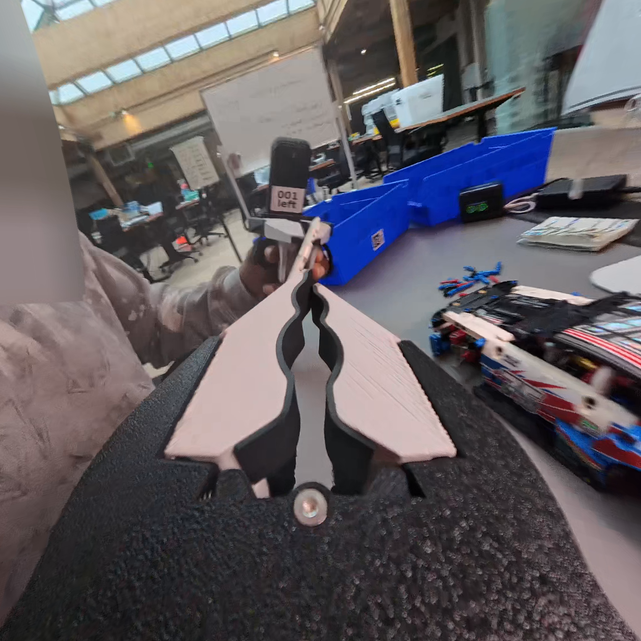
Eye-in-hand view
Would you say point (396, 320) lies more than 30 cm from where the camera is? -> yes
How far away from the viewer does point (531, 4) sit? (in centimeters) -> approx. 395.7 cm
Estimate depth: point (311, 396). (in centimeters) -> approx. 32.9 cm
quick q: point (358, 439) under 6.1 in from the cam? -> yes
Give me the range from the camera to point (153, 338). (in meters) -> approx. 0.471 m
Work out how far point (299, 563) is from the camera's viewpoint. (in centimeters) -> approx. 4.7 cm
